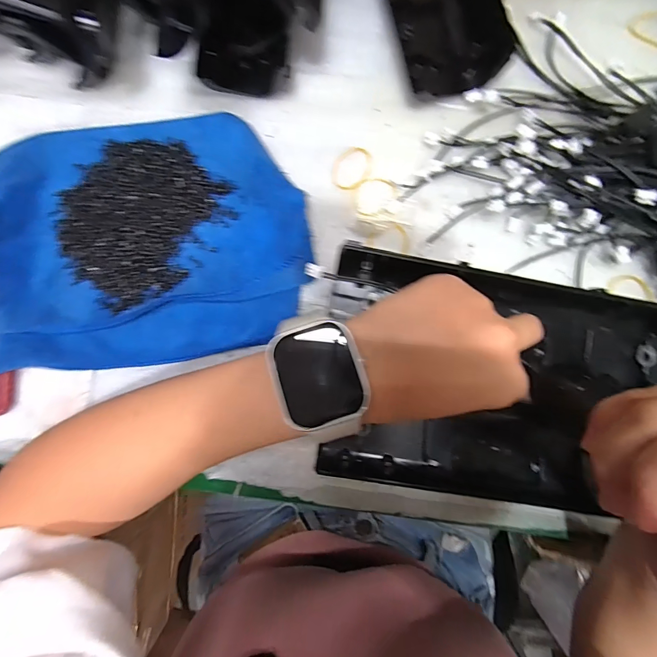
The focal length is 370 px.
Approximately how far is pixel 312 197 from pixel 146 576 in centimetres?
75.4

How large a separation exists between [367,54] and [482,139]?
4.24 inches

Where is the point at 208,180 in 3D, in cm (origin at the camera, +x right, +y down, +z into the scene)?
(-8.9, -11.0, 27.0)

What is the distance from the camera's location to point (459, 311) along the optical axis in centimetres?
18.4

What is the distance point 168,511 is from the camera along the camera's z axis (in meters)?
0.77

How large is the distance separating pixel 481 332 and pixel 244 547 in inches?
14.25

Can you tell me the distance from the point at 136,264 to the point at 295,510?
30.3 cm

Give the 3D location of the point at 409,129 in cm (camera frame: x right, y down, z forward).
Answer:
(6.0, -14.8, 27.1)

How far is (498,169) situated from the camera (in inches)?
10.53

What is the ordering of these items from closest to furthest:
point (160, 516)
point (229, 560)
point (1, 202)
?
point (1, 202) < point (229, 560) < point (160, 516)

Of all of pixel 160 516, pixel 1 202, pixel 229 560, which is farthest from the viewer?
pixel 160 516

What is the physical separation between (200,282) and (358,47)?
0.697ft

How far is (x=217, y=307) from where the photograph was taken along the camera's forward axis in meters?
0.27

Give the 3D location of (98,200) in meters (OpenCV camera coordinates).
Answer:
(-0.169, -0.095, 0.267)

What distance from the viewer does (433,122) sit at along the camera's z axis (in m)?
0.27

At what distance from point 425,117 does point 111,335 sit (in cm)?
28.4

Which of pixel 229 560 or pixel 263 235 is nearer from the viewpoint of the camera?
pixel 263 235

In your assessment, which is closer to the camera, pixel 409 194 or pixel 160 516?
pixel 409 194

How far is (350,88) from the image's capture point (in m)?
0.27

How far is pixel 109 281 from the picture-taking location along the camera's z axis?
0.27m

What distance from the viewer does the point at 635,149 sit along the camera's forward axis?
0.25 m

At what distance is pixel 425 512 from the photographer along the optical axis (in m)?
0.28

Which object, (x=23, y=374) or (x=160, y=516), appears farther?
(x=160, y=516)
